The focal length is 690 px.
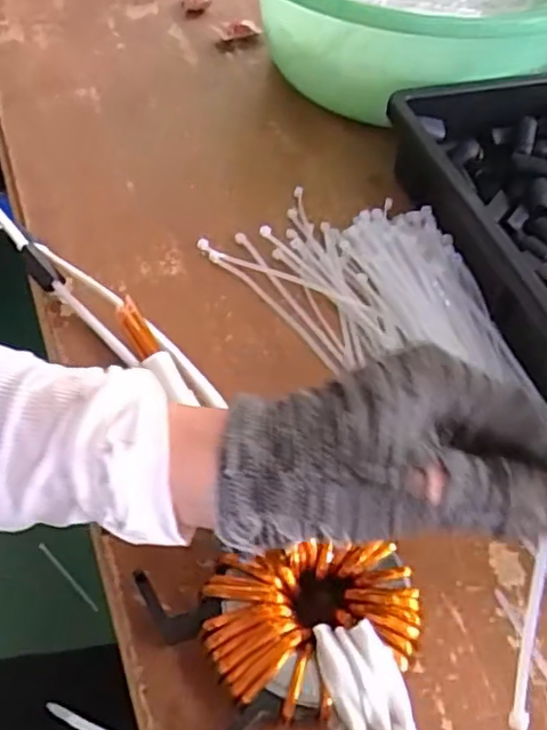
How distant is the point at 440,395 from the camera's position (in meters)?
0.234

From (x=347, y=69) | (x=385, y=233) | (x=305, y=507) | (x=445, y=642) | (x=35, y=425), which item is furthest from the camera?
(x=347, y=69)

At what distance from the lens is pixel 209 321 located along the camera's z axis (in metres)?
0.434

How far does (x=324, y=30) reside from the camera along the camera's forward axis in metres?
0.489

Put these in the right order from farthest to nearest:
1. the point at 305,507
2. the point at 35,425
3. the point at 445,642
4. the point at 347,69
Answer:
the point at 347,69, the point at 445,642, the point at 35,425, the point at 305,507

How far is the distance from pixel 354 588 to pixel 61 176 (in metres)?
0.369

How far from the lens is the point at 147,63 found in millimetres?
626

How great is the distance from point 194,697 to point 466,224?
311 mm

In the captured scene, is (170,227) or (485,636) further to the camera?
(170,227)

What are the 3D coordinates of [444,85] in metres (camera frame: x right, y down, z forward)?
(0.126, -0.207, 0.503)

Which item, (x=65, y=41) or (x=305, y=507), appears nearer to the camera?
(x=305, y=507)

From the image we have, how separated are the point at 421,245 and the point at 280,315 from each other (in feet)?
0.355

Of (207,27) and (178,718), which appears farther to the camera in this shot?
(207,27)

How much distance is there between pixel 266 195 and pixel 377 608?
0.325m

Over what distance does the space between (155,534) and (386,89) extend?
1.326 ft

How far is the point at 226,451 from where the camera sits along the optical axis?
0.730ft

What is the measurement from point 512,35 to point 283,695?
0.429 metres

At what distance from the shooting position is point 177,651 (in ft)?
0.994

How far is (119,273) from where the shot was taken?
0.447m

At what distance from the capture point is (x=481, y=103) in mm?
517

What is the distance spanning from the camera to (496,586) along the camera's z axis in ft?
1.113

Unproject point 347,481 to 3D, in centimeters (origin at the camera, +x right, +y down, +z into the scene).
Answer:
(2.3, 3.6, 21.6)

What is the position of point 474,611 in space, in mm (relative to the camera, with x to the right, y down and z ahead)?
(95, 116, 331)
